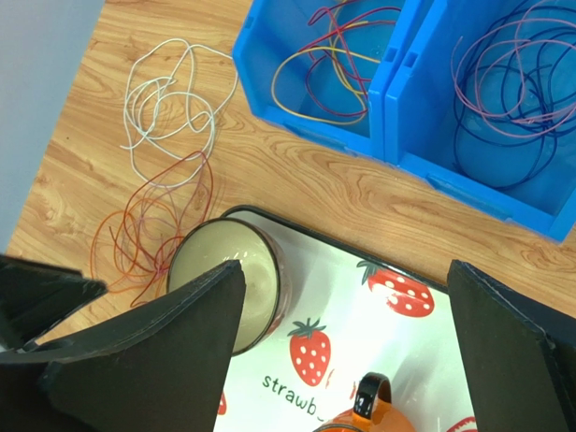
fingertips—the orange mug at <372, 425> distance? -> About 20.2 cm straight-line.
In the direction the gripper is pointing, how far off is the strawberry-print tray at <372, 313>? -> Looks like 9.6 cm.
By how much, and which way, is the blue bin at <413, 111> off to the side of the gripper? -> Maybe 5.4 cm to the right.
